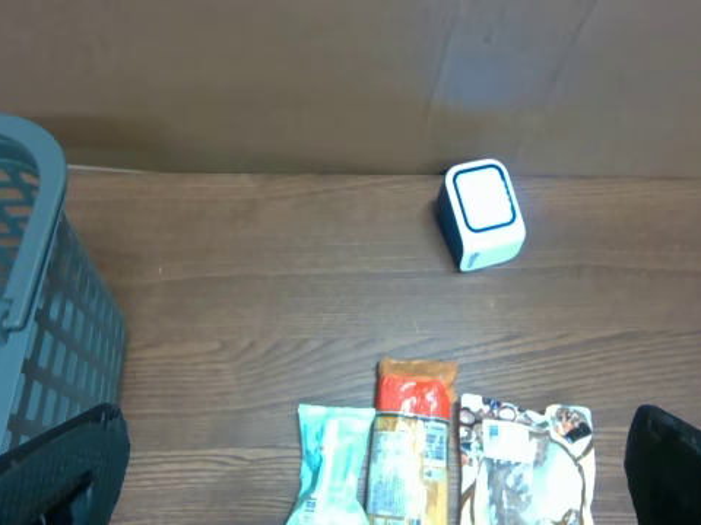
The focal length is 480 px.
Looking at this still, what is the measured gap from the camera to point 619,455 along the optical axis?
0.080 m

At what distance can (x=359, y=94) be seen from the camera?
0.590m

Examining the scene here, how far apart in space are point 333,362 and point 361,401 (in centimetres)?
5.7

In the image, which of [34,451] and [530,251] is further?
[530,251]

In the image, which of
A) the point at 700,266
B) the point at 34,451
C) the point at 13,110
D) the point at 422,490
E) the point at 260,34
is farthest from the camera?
the point at 700,266

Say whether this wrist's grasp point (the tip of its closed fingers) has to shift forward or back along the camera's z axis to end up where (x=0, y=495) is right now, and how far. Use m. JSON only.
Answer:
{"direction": "back", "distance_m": 0.029}

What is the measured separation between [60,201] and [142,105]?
308 millimetres

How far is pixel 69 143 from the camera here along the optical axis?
65.9 cm

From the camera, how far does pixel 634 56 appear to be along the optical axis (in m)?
0.541

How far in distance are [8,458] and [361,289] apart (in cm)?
55.5

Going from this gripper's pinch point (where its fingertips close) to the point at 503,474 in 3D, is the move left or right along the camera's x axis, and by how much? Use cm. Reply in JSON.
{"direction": "right", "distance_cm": 16.1}

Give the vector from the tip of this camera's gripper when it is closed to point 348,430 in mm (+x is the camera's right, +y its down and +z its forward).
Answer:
(-5, 147, 413)

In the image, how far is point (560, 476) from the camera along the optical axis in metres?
0.498

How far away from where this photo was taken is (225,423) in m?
0.533

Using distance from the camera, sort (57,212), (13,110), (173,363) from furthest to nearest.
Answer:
(13,110) > (173,363) > (57,212)

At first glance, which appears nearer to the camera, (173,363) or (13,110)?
(173,363)

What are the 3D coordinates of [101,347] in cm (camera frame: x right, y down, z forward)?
(-24.1, 8.3, 46.9)

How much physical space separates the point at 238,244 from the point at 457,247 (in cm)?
29.0

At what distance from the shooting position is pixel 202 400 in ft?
1.787

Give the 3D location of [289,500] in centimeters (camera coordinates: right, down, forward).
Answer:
(-6.3, 25.2, 49.9)

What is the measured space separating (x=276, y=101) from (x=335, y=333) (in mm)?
299

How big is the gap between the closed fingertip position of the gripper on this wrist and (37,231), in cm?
32.3

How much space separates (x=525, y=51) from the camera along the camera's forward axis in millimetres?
536

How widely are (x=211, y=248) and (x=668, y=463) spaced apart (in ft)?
2.028

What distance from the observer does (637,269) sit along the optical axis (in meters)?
0.657

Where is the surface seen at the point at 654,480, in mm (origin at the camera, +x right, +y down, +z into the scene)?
(47, 34, 70)

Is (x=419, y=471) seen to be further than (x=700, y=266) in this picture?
No
